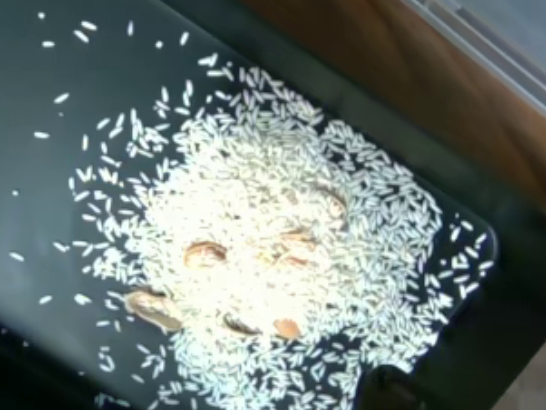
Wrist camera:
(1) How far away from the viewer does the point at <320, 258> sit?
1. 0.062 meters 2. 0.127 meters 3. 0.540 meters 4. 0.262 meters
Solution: 4
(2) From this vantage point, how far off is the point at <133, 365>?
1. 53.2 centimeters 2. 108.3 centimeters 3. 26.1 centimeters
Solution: 3
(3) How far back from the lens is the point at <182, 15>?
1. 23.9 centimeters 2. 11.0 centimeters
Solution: 1
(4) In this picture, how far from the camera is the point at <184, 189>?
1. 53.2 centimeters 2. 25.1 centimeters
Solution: 2
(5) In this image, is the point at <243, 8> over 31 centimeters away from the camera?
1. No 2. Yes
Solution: 1
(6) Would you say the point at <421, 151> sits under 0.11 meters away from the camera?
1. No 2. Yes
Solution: 1
